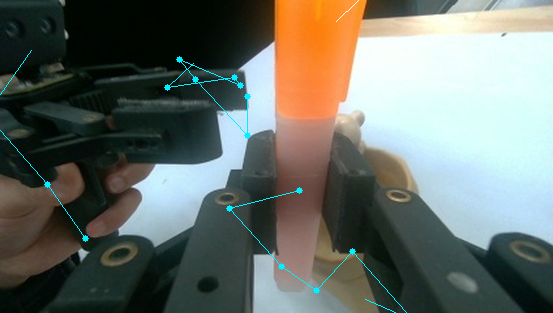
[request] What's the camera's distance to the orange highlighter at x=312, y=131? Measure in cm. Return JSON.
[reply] {"answer_cm": 8}
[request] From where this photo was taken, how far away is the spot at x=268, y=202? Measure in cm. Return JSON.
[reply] {"answer_cm": 8}
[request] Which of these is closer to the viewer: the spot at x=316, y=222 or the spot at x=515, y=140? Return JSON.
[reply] {"answer": "spot at x=316, y=222"}
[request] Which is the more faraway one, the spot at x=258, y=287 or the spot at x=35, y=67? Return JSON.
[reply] {"answer": "spot at x=258, y=287"}
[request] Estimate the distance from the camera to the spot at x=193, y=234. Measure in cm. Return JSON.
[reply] {"answer_cm": 6}
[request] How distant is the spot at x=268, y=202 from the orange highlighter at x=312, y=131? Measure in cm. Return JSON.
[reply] {"answer_cm": 2}
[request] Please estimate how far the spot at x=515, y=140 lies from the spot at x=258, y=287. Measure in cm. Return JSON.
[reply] {"answer_cm": 23}
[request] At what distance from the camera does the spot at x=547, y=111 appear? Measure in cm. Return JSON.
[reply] {"answer_cm": 22}
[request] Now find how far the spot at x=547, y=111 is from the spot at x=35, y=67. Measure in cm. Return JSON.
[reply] {"answer_cm": 35}
